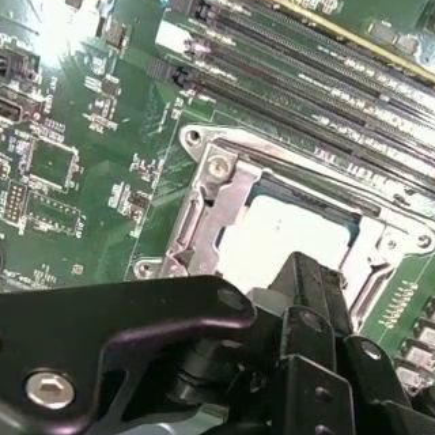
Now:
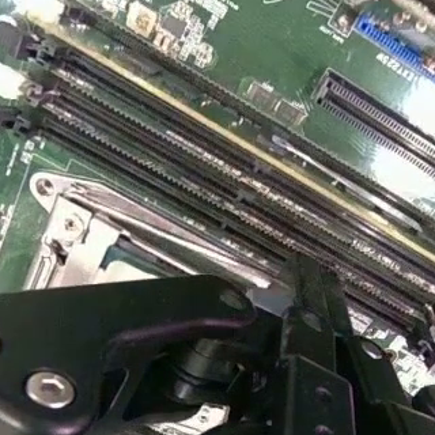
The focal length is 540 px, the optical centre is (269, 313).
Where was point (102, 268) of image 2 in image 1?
[247, 205]
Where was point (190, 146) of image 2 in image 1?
[320, 85]
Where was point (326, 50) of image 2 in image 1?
out of view
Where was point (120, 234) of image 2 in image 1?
[263, 172]
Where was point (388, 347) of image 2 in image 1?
out of view
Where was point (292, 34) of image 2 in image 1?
out of view
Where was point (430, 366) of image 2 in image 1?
out of view
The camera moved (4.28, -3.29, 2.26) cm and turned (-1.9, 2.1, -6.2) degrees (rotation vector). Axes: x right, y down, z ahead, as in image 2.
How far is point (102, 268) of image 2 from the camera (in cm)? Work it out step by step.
Same point in image 1: (247, 205)
Lens distortion: small
With the camera's turn undone = (247, 205) rotated by (1.9, -2.1, 6.2) degrees = (240, 183)
Parallax in x = 240 - 102 = 138 px
Pixels from centre = 240 - 269 = -29 px
Depth = (focal length · move right - pixels from centre · move ahead) / parallax = (540 · 4.28 - (-29) · 2.26) / 138 = (2311.2 - (-65.54)) / 138 = 2376.74 / 138 = 17.2 cm
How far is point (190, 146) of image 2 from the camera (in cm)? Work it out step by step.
Same point in image 1: (320, 85)
Lens distortion: small
With the camera's turn undone = (320, 85) rotated by (1.9, -2.1, 6.2) degrees = (326, 70)
Parallax in x = 326 - 190 = 136 px
Pixels from centre = 326 - 269 = 57 px
Depth = (focal length · move right - pixels from centre · move ahead) / parallax = (540 · 4.28 - 57 · 2.26) / 136 = (2311.2 - 128.82) / 136 = 2182.38 / 136 = 16.0 cm
